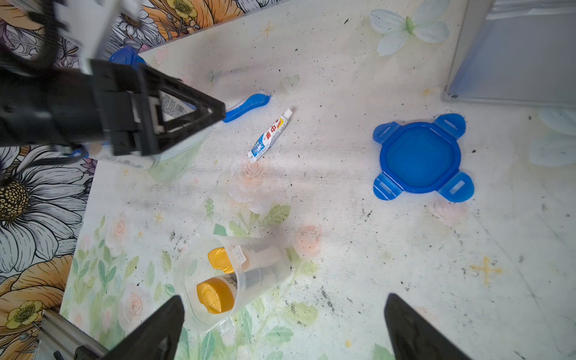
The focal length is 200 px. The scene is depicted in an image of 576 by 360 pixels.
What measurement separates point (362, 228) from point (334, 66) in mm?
246

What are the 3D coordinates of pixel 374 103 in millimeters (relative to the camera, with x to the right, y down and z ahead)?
(136, -116, 297)

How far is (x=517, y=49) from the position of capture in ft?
0.57

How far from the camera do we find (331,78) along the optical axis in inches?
13.04

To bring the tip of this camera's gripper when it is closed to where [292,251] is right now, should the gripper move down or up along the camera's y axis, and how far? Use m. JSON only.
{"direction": "down", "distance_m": 0.039}

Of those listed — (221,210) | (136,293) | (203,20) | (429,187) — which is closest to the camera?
(429,187)

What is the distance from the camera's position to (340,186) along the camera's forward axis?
0.30m

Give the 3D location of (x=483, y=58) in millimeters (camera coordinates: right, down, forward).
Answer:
(188, -114, 189)

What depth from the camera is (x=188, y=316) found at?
0.680 feet

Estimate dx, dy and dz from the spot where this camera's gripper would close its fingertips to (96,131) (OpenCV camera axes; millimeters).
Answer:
(-154, -94, 71)

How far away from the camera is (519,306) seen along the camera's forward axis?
0.668ft

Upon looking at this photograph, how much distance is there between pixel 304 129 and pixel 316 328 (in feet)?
0.91

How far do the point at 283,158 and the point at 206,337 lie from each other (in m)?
0.31

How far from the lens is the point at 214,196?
1.270 feet

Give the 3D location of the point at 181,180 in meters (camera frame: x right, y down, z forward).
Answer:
(-0.217, -0.016, 0.432)

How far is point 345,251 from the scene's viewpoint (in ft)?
0.91

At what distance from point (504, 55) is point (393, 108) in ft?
0.37

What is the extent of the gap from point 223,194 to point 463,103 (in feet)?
1.24

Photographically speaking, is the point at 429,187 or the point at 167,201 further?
the point at 167,201

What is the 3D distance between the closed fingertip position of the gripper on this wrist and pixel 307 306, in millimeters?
221

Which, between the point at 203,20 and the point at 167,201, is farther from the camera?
the point at 203,20

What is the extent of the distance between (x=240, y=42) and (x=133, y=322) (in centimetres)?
59.2

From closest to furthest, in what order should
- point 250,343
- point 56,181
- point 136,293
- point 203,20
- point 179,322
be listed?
point 179,322
point 250,343
point 136,293
point 203,20
point 56,181

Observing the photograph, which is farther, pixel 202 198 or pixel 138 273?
pixel 138 273

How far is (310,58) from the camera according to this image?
35.5 centimetres

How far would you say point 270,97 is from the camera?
0.37 m

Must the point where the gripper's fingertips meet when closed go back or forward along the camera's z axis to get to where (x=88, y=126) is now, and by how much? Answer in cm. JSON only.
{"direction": "forward", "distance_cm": 6.7}
